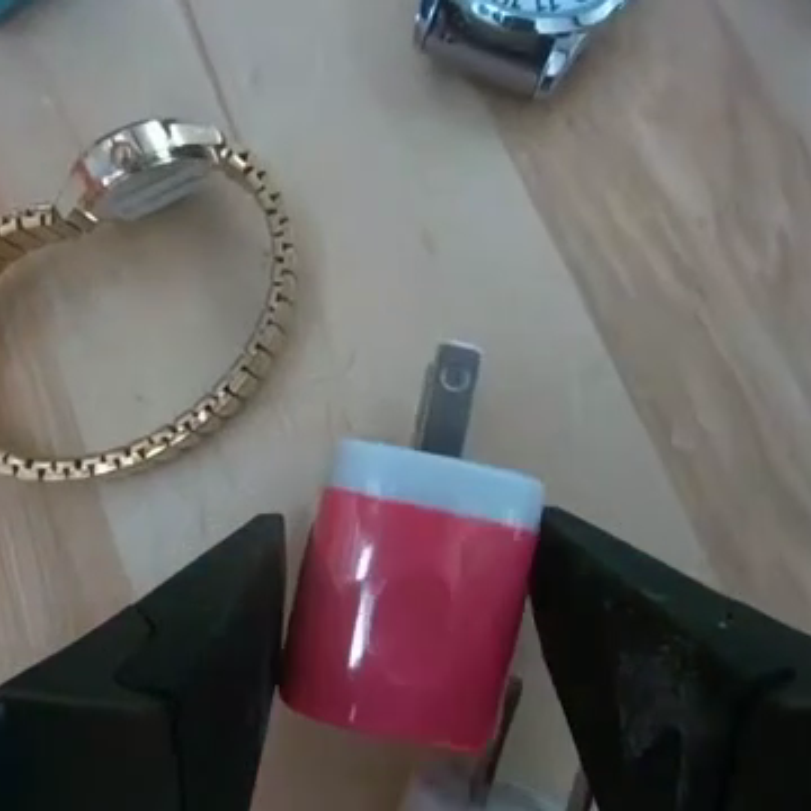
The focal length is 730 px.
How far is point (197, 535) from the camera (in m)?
0.120
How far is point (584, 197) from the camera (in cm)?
12.5
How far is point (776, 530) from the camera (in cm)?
11.2
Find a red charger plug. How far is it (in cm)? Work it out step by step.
Location: (411, 595)
Edge pixels: (318, 517), (529, 566)
Size in pixels = √((529 − 318)² + (566 − 517)²) = 217 px
Real size ≈ 2.7 cm
Depth = focal length × real size / size in pixels = 730 × 2.7 / 217 = 9.1 cm
